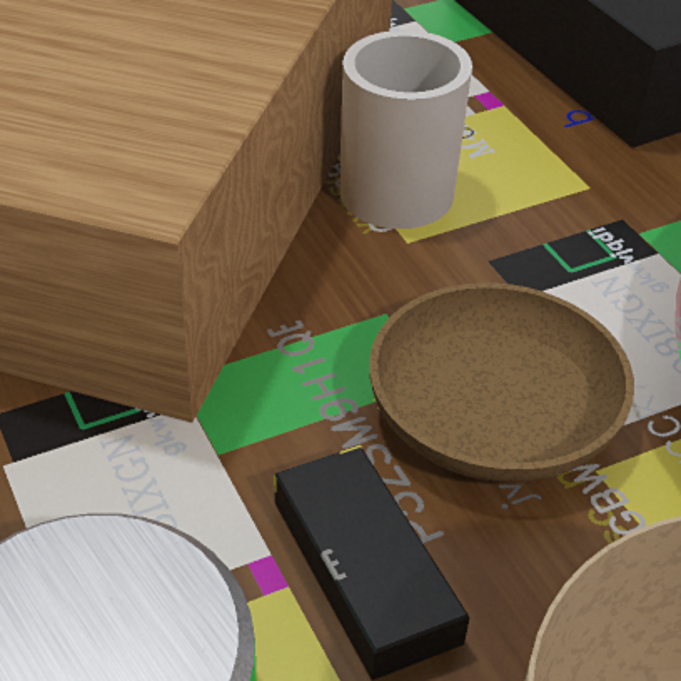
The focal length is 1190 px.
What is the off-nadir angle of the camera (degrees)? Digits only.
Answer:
46
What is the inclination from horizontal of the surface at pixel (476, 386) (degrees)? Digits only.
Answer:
0
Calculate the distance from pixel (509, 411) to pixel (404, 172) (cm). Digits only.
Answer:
10.7
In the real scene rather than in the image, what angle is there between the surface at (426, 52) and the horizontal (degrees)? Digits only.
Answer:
90
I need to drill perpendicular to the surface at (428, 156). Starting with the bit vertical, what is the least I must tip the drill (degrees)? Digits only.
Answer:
89
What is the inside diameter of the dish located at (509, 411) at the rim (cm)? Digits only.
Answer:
7.9
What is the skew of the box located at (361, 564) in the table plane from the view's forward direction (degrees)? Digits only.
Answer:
27
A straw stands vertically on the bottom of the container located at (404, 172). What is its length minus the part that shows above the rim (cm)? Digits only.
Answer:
5.5
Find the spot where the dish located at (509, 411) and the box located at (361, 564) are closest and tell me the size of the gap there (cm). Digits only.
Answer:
1.3
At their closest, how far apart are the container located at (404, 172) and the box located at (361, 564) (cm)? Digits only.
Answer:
12.5
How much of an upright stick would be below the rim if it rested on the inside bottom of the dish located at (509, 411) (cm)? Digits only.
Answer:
1.4
